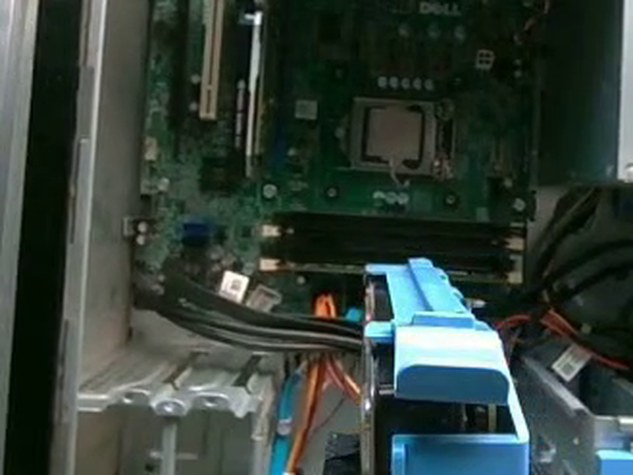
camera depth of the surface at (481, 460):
11.4 cm
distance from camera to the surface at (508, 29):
46.7 cm
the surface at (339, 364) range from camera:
42.6 cm
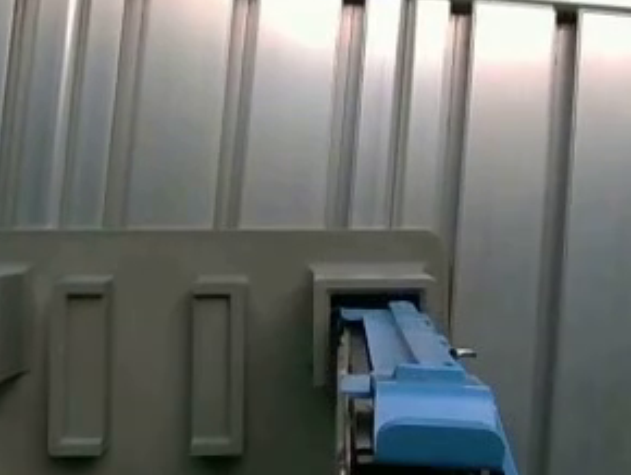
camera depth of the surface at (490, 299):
31.3 cm
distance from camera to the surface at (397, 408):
12.3 cm
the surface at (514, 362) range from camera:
31.4 cm
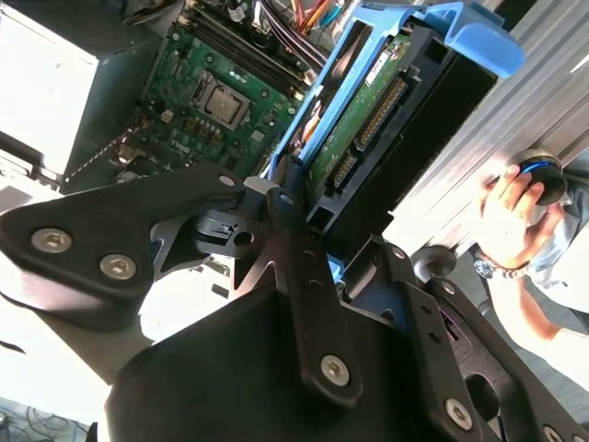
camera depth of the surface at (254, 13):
36.6 cm
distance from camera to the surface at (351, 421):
6.4 cm
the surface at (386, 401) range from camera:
7.1 cm
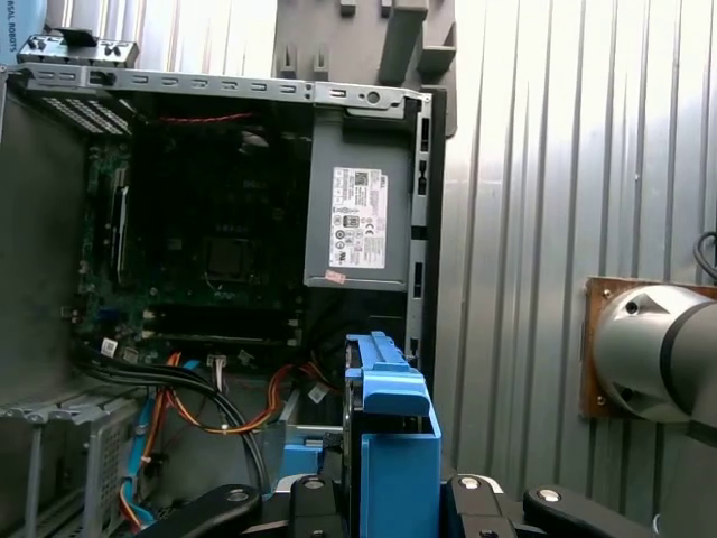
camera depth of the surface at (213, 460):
48.3 cm
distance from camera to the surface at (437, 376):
49.7 cm
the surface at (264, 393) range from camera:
47.5 cm
